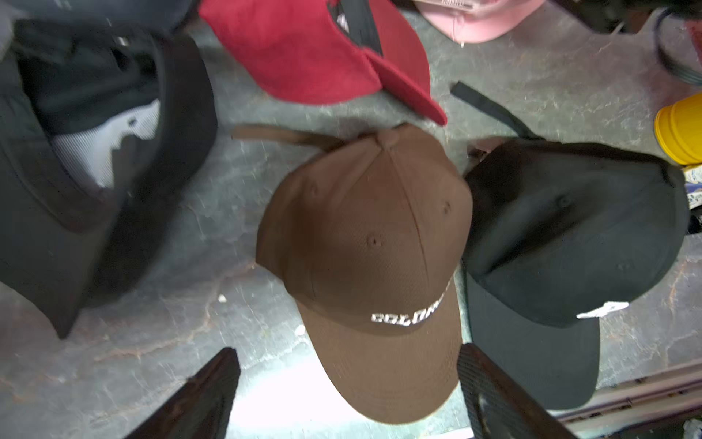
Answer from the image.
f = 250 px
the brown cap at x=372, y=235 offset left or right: Right: 1.5 cm
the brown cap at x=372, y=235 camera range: 15.5 cm
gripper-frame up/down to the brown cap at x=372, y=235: Up: 0.9 cm
